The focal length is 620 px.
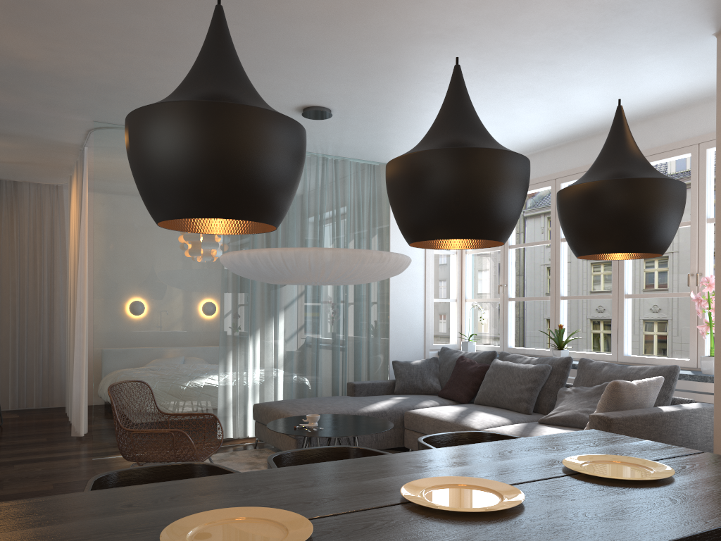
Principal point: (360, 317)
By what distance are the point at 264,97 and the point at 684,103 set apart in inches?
122

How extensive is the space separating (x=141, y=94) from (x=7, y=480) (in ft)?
9.66

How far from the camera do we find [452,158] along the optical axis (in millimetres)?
1597

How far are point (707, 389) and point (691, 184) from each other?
154 centimetres

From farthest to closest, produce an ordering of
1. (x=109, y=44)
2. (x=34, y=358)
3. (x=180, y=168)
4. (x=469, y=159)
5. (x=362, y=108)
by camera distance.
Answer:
(x=34, y=358) > (x=362, y=108) > (x=109, y=44) > (x=469, y=159) > (x=180, y=168)

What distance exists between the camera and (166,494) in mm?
1827

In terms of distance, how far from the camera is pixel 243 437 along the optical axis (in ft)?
18.9

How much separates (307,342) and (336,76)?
2695 mm

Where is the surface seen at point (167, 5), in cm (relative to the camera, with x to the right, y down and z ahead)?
(-99, -160, 320)

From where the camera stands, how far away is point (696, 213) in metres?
4.57

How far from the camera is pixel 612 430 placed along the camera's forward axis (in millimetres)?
3437

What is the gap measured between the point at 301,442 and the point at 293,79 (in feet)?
8.63

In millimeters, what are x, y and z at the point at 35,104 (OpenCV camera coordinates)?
(-2466, -1614, 4726)

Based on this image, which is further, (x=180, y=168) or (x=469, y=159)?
(x=469, y=159)

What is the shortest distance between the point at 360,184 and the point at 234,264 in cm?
232

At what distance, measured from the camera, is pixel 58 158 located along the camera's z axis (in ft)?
20.9

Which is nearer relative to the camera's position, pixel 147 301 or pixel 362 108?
pixel 362 108

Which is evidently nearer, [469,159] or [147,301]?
[469,159]

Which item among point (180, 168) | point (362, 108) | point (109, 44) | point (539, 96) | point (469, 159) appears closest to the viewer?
point (180, 168)

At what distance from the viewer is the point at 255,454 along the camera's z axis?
531 cm

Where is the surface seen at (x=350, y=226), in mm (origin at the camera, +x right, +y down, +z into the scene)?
(-96, -918, 6292)

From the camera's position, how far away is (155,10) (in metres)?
3.25

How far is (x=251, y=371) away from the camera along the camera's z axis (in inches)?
228
